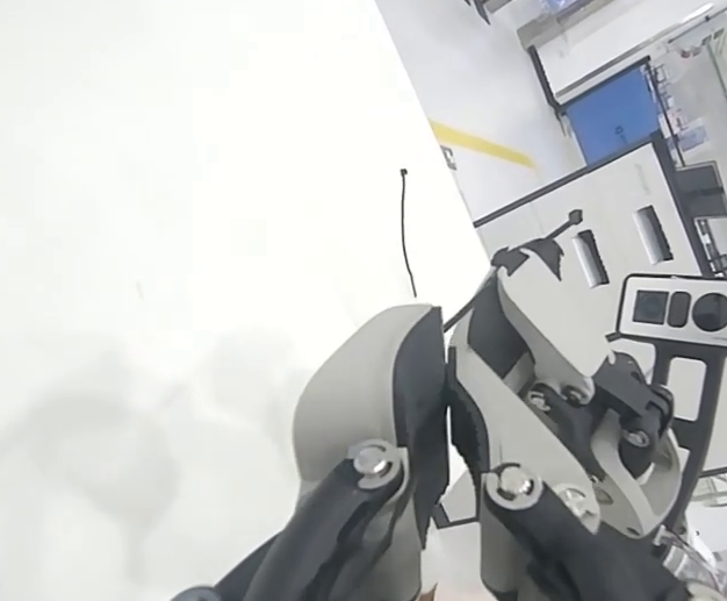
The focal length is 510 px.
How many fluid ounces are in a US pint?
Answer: 16 fluid ounces
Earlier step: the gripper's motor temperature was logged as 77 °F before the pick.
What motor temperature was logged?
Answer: 77 °F
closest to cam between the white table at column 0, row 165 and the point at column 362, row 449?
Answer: point at column 362, row 449
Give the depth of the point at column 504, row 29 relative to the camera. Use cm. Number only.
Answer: 288.2
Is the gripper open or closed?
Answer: The gripper is closed or nearly closed.
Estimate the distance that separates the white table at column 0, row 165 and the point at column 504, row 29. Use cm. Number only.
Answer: 318.6
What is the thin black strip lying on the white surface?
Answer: A zip tie
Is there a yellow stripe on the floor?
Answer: Yes, there is.
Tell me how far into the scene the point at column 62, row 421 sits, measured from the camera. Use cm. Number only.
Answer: 19.4
